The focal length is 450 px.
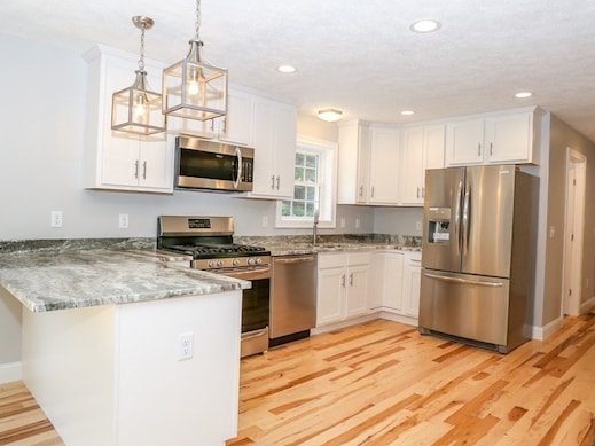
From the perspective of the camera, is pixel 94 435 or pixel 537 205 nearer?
pixel 94 435

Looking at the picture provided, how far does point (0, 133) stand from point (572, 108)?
15.5ft

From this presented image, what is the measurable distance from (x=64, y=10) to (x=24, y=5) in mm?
205

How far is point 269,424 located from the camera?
2.52 meters

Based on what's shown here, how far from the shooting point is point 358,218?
5.56m

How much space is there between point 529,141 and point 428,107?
0.99m

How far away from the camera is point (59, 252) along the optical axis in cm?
313

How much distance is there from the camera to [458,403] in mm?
2879

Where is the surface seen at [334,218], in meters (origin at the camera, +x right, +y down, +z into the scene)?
(0.43, -0.05, 5.21)

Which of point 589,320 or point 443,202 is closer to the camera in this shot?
point 443,202

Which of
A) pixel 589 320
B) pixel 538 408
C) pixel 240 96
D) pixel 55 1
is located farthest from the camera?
pixel 589 320

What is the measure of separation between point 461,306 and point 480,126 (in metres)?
1.82

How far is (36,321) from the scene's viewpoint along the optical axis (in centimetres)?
275

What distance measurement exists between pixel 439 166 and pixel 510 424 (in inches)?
115

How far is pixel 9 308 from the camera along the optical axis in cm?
304

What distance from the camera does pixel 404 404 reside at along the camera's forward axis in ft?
9.32

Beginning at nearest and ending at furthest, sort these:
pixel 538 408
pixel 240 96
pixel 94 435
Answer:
pixel 94 435 → pixel 538 408 → pixel 240 96

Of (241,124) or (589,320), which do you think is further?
(589,320)

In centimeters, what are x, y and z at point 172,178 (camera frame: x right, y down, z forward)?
(-97, -35, 346)

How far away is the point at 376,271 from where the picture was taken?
492 centimetres

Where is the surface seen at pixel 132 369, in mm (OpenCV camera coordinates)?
(-650, 578, 1771)

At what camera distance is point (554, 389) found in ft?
10.3

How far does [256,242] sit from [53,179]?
189 centimetres
